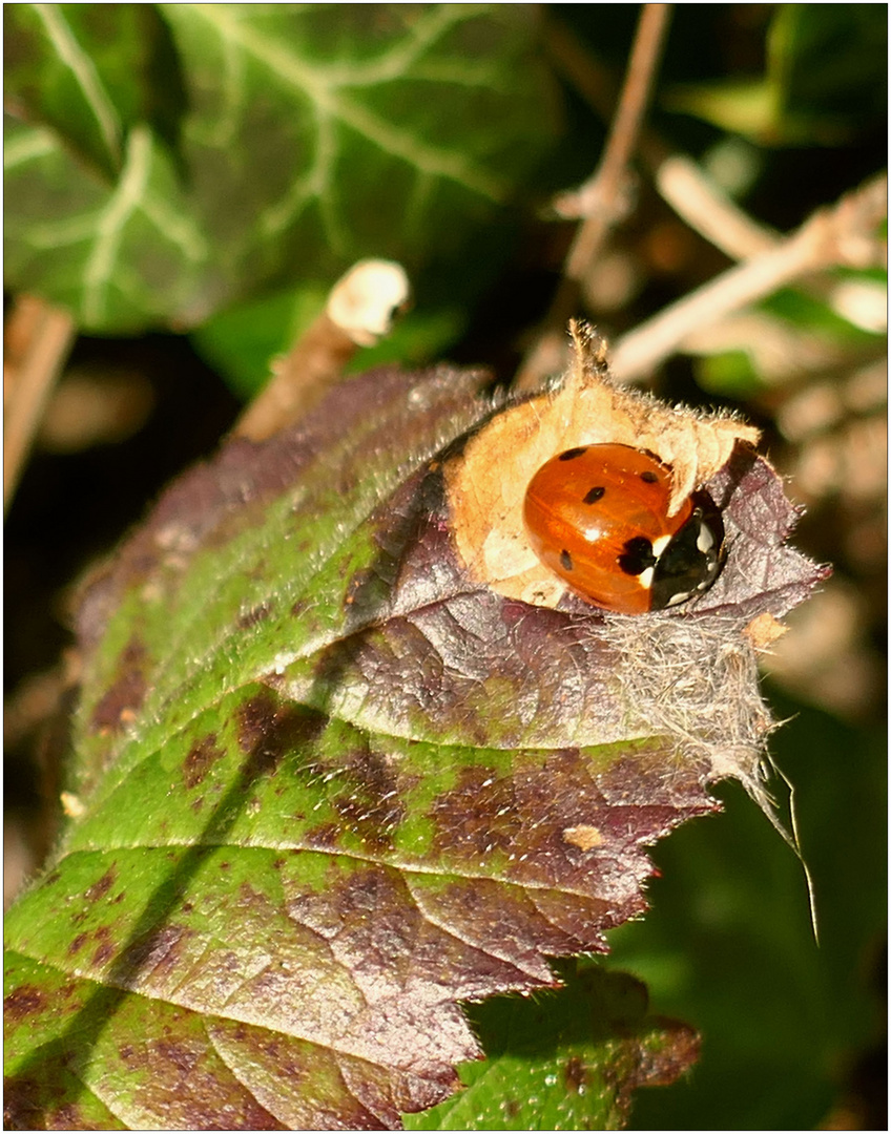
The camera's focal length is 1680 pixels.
The camera sees the red ladybug shell at a depth of 5.5cm.
Taking depth into account, the red ladybug shell seen at 621,528 and the bare twig seen at 327,345 are 2.0cm apart.
The range from the camera to point 695,474 is 5.3cm.
The brown dried leaf tip has a depth from the camera of 5.5cm.
The bare twig seen at 327,345 appears at a camera distance of 7.1cm.
The camera is separated from the brown broken stem seen at 762,275 by 7.3cm.
Along the camera's viewing axis, point 296,439 is 6.4cm out.
